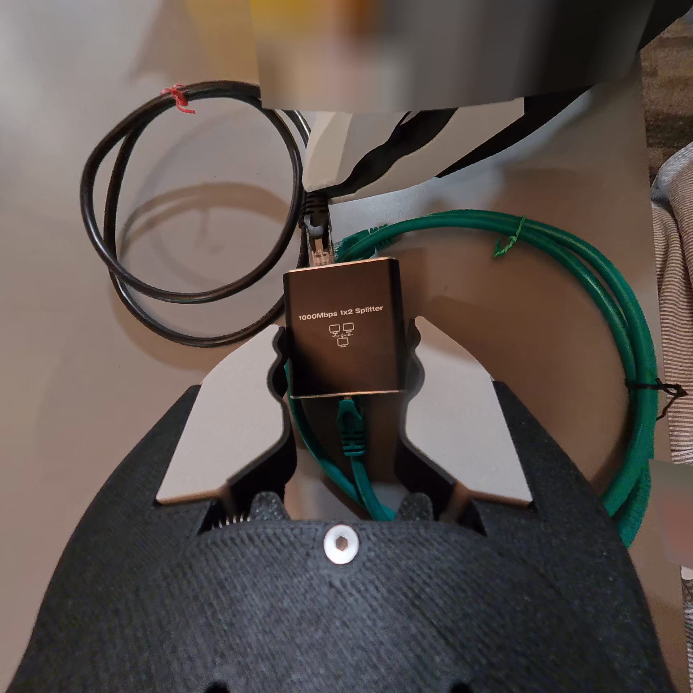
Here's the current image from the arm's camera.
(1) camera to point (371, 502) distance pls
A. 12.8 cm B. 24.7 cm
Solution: A
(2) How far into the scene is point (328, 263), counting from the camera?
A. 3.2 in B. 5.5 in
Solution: B
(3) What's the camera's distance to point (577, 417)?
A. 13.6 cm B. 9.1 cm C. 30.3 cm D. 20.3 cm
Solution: A
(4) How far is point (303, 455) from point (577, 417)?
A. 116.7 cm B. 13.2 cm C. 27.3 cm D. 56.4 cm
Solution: B
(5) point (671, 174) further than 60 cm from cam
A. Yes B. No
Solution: B
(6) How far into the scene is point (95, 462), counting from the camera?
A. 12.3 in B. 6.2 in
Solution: B
